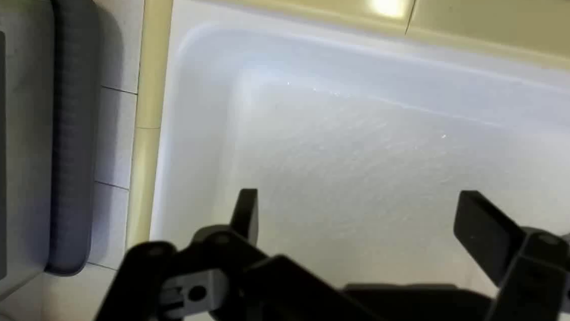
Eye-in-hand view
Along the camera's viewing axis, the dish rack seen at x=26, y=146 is 33.2 cm out.
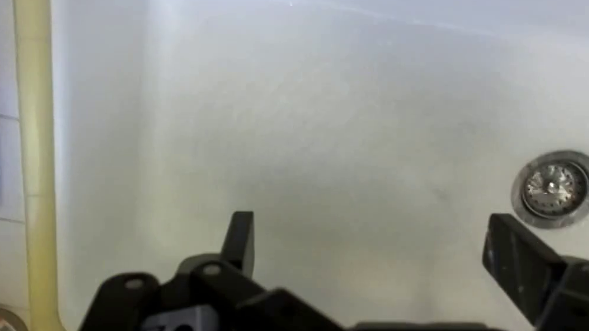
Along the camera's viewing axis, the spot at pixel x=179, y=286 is 11.4 cm out.
